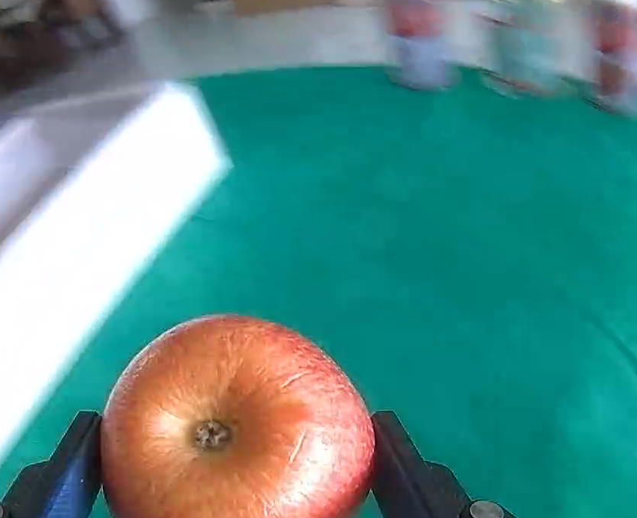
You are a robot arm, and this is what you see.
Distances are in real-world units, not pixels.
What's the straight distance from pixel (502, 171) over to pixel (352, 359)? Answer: 193 mm
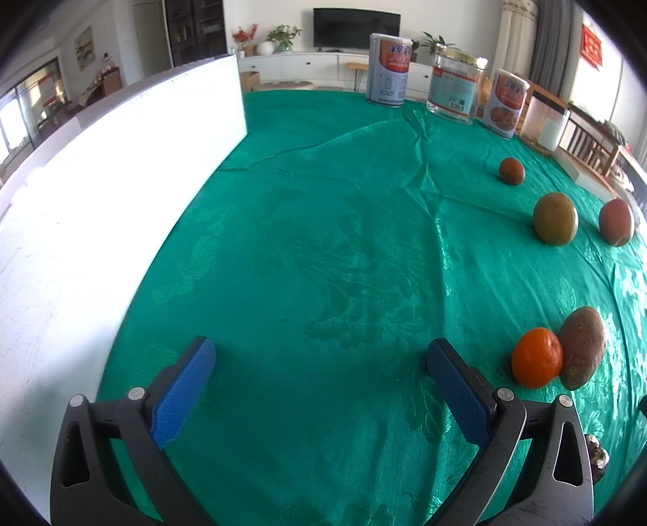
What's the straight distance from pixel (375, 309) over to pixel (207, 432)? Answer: 102 mm
